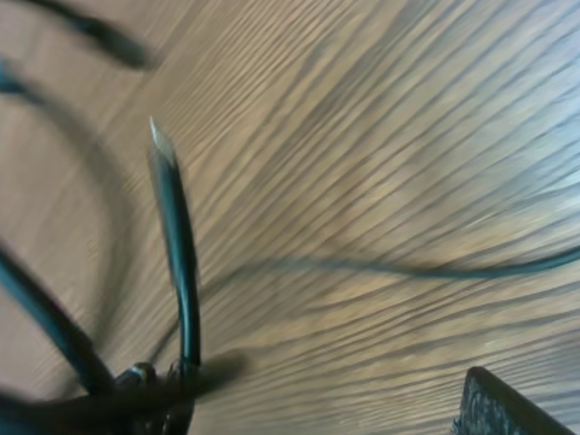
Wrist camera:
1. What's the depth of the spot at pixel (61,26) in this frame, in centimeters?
Depth: 44.9cm.
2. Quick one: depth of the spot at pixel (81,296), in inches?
Somewhere near 18.2in.
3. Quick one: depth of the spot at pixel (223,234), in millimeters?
About 304mm.
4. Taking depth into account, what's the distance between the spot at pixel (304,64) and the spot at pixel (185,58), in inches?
It's about 4.3in.
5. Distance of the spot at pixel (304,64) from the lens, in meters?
Looks like 0.247m.
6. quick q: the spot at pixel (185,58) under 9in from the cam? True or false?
false
